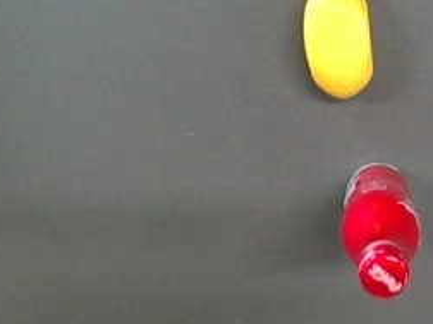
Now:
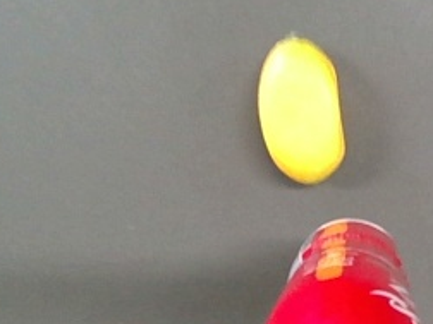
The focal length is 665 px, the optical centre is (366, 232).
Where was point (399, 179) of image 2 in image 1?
[417, 96]
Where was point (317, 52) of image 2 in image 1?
out of view
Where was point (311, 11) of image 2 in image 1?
out of view
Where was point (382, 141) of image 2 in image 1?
[403, 63]
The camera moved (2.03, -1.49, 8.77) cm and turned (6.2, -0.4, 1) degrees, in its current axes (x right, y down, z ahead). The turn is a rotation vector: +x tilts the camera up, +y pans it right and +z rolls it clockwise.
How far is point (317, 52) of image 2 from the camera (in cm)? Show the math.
In image 1: out of view, so can't triangulate
Depth ≈ 39.5 cm
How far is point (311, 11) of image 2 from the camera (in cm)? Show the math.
In image 1: out of view, so can't triangulate
Depth ≈ 41.3 cm
